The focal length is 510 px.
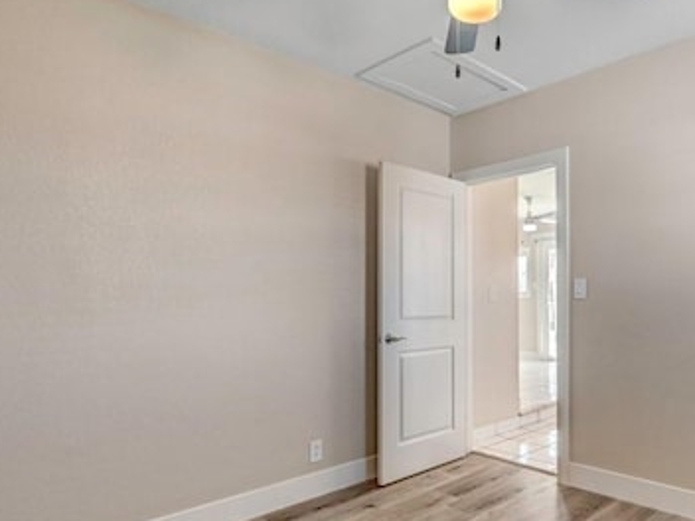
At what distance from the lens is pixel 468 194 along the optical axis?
3728 mm

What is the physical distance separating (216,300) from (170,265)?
280 millimetres

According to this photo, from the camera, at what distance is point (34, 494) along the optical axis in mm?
2326

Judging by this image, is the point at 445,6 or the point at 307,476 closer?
the point at 445,6

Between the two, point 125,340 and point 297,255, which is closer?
point 125,340

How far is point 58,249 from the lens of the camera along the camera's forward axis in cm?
245

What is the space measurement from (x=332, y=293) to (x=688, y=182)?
213cm

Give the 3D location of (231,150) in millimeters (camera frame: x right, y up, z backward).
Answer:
(-568, 572, -2923)

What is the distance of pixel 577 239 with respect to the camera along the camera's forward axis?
115 inches

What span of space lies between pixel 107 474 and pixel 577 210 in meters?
2.84

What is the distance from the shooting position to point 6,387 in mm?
2315

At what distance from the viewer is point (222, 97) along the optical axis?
115 inches

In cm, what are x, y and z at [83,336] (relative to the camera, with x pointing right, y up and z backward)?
(-111, -35, -247)

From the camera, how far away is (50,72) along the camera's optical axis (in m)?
2.51

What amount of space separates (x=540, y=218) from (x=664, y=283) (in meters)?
5.56

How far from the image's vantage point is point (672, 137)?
8.34ft

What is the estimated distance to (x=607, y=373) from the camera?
8.92 ft

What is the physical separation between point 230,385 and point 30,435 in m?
0.83

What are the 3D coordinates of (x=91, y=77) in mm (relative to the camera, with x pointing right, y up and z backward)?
(-1086, 799, -2592)

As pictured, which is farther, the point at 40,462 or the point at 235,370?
the point at 235,370

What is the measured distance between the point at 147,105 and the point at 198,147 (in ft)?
0.91
